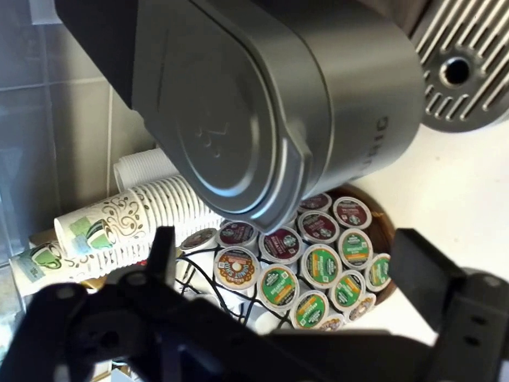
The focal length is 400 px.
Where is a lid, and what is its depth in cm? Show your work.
Pixel: (352, 213)
Edges: (332, 210), (371, 214)
Size in pixels = sqrt((371 - 332)**2 + (214 - 210)**2) = 39 px
Actual size ~ 5.2 cm
Depth = focal length * actual size / size in pixels = 400 * 5.2 / 39 = 53.3 cm
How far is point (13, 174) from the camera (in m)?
0.68
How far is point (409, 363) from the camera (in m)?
0.09
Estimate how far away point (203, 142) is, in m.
0.24
